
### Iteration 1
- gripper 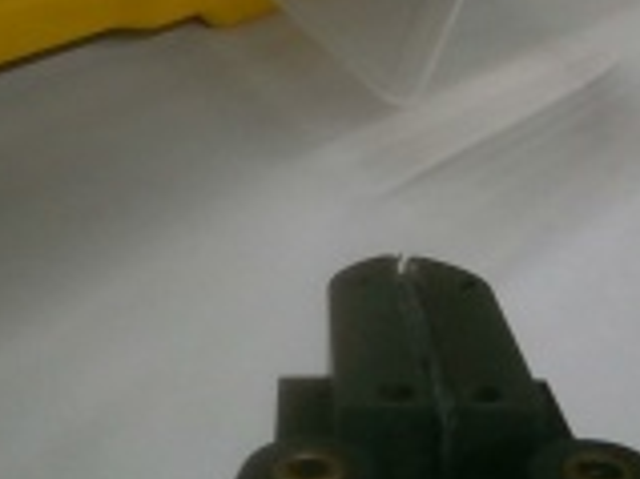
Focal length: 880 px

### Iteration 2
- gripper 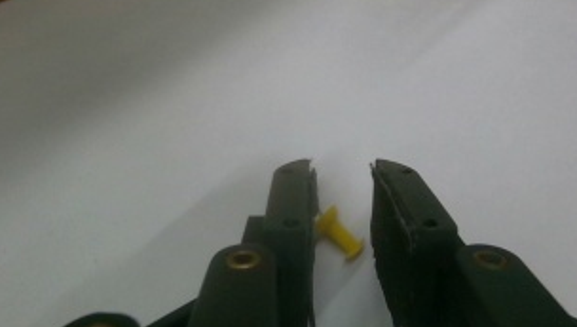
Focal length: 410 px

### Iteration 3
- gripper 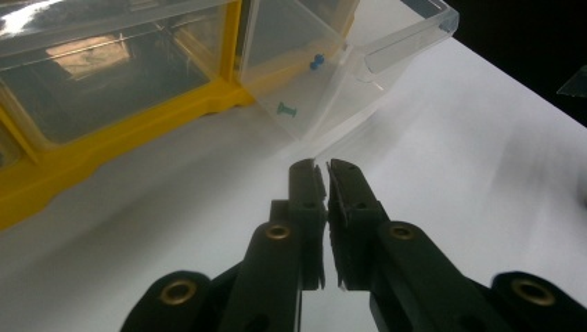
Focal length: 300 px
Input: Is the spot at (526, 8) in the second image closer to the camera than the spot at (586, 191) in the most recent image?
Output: yes
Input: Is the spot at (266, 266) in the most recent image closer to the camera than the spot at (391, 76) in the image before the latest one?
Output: yes
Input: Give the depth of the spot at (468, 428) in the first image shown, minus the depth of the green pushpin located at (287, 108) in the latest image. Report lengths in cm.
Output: -11.6 centimeters
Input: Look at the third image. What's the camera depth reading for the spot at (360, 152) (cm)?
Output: around 25.1 centimeters
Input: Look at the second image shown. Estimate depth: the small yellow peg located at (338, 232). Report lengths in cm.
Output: around 11.7 centimeters
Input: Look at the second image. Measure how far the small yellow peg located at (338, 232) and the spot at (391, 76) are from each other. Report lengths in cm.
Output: around 6.5 centimeters
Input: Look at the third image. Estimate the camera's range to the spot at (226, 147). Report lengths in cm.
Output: around 21.6 centimeters
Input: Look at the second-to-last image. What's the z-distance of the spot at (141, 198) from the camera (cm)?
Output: around 11.5 centimeters
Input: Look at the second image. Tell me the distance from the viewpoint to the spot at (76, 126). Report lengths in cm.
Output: around 12.3 centimeters
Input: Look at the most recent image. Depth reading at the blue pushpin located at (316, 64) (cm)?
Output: around 15.9 centimeters
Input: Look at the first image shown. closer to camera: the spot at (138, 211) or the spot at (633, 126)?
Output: the spot at (138, 211)
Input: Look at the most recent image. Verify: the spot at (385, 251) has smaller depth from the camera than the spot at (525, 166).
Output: yes
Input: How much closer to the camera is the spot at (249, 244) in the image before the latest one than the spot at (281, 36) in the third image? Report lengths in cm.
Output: 9.1 centimeters
